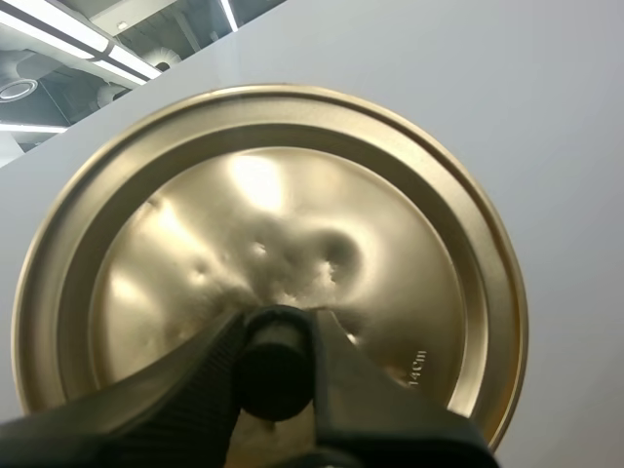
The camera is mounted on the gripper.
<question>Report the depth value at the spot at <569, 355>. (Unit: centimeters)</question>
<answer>roughly 42.5 centimeters</answer>
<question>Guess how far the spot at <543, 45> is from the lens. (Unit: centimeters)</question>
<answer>roughly 39.3 centimeters</answer>
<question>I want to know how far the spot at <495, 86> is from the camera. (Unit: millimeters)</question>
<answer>roughly 391 millimeters</answer>
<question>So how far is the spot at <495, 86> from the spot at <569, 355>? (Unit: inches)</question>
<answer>roughly 12.2 inches</answer>
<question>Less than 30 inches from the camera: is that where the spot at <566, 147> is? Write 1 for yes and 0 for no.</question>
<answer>1</answer>
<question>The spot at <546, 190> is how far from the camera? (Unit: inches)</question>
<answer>roughly 15.4 inches</answer>
